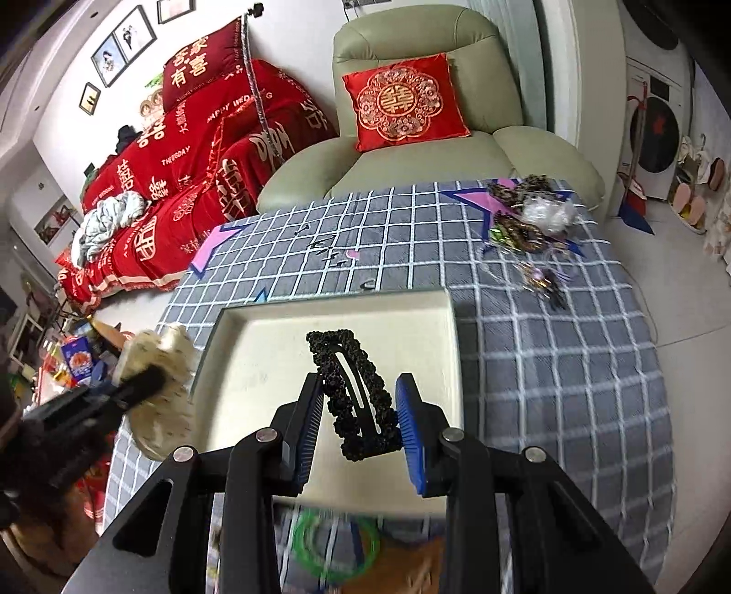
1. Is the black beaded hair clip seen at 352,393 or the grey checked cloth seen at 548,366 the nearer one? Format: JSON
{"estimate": "black beaded hair clip"}
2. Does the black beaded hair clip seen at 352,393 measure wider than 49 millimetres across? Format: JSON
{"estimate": false}
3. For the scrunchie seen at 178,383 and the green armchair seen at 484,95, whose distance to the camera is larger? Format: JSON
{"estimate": "green armchair"}
